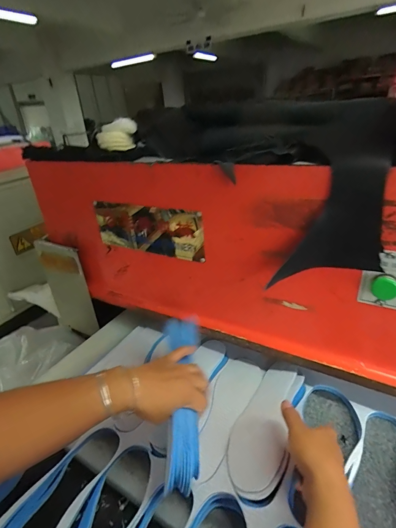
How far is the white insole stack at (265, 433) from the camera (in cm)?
48.3
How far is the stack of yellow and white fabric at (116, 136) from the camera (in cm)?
64.8
